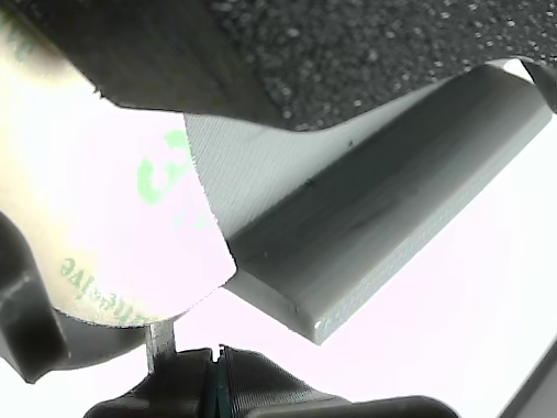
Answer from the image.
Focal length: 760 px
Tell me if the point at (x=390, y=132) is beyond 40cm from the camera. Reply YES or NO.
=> NO
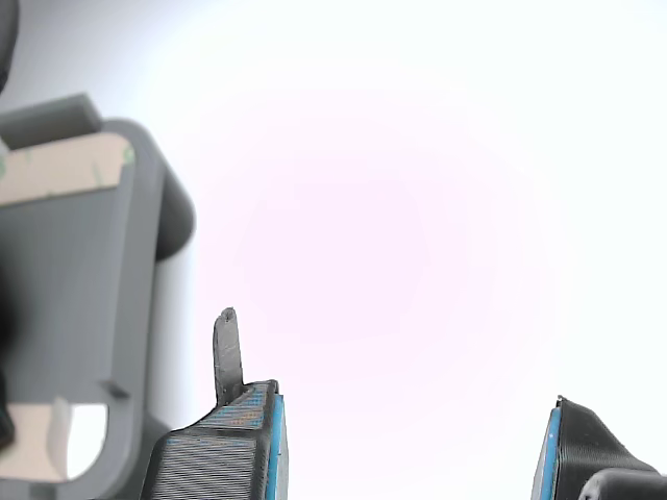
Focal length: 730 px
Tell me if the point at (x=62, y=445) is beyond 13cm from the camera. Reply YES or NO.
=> YES
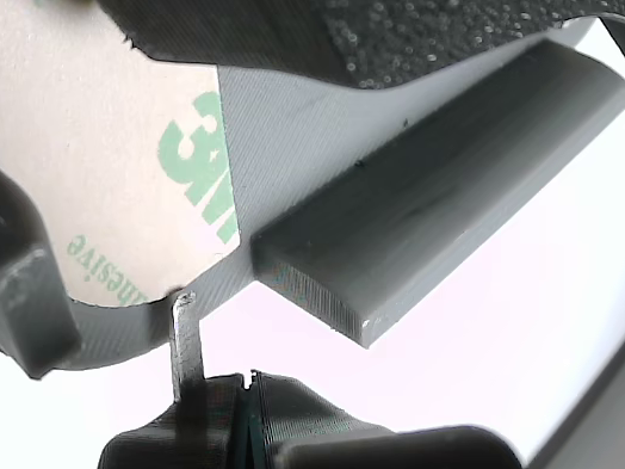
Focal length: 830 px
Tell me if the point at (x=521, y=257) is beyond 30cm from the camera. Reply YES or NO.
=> YES
